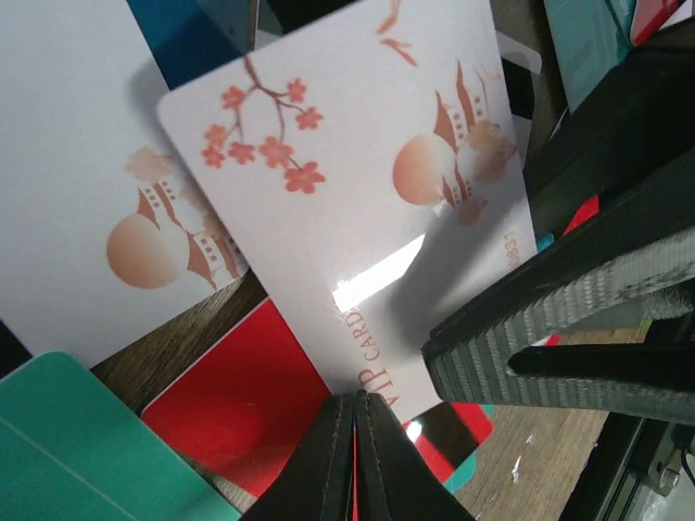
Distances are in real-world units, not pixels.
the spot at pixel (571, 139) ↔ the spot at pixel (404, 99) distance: 0.045m
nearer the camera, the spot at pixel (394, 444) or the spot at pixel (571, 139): the spot at pixel (394, 444)
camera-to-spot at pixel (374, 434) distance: 0.071m
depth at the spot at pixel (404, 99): 0.072m
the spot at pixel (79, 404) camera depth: 0.067m
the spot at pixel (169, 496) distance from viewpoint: 0.079m
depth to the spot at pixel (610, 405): 0.083m
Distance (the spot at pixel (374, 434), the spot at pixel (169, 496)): 0.042m
